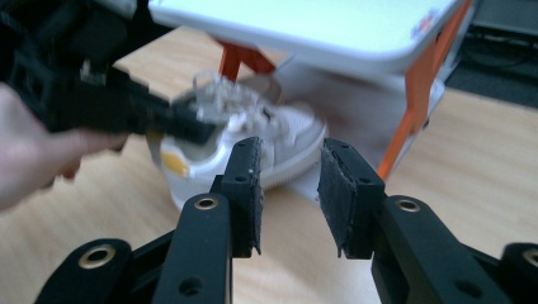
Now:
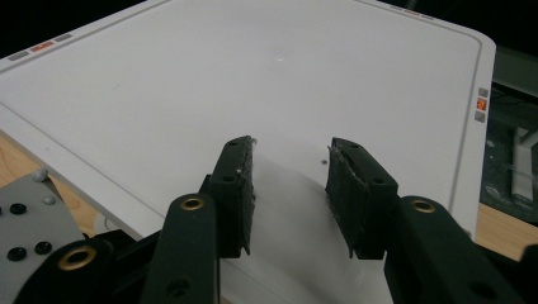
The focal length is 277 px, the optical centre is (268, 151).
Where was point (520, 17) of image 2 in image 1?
out of view
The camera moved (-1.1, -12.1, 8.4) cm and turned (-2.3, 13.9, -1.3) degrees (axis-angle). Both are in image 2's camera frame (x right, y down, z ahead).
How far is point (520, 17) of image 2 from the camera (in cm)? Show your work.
Match in image 1: out of view, so can't triangulate
Depth: about 122.9 cm
